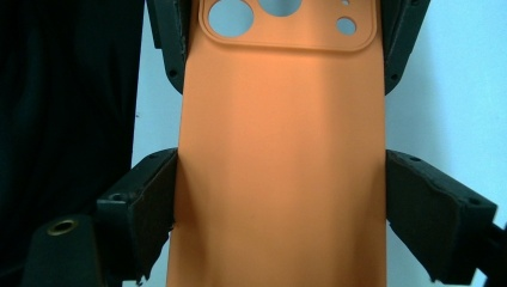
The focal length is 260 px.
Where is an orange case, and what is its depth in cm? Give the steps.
Location: (280, 195)
Endpoints: (179, 143), (384, 143)
Apparent size = 384 − 179 = 205 px
True size ≈ 6.5 cm
Depth = focal length × true size ÷ apparent size = 260 × 6.5 ÷ 205 = 8.2 cm
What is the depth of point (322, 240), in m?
0.080
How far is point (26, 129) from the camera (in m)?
0.199
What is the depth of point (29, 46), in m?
0.207
